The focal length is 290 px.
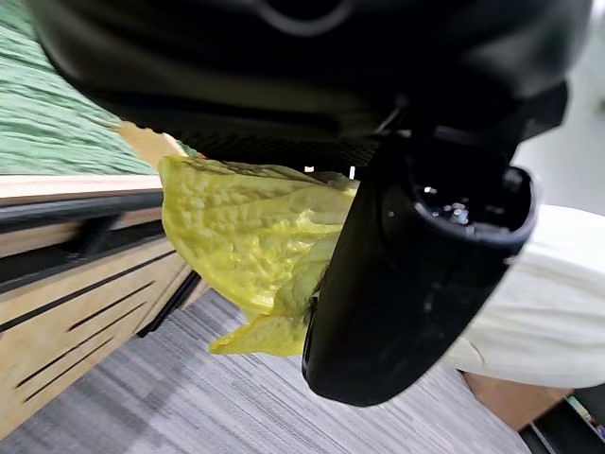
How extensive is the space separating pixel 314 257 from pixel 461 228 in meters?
0.052

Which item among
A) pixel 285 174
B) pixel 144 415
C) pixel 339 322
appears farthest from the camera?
pixel 144 415

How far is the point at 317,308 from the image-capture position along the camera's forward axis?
80mm

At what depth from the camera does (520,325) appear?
0.253 ft

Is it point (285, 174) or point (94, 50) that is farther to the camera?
point (285, 174)

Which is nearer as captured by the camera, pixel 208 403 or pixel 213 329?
pixel 208 403

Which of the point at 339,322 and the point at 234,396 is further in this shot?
the point at 234,396

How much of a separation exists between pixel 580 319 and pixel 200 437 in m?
0.935

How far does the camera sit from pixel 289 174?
9.1 cm

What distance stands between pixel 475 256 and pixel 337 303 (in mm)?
31

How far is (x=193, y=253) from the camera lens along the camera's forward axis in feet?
0.309

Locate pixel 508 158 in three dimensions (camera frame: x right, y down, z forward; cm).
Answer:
(3.6, -1.5, 5.4)

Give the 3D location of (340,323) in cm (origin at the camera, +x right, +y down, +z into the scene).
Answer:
(0.6, 2.1, 6.7)

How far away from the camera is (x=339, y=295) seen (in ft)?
0.216

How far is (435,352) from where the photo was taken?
0.065 meters

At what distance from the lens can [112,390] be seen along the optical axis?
72.2 cm

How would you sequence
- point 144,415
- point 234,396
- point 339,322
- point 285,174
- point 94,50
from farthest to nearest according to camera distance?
1. point 234,396
2. point 144,415
3. point 285,174
4. point 339,322
5. point 94,50

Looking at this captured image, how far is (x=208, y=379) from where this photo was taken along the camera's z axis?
0.921 meters

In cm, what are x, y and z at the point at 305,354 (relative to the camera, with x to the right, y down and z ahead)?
(-0.3, 3.6, 8.6)

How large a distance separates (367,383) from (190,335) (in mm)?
1097

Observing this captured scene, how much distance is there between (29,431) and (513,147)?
2.927ft

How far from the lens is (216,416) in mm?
843
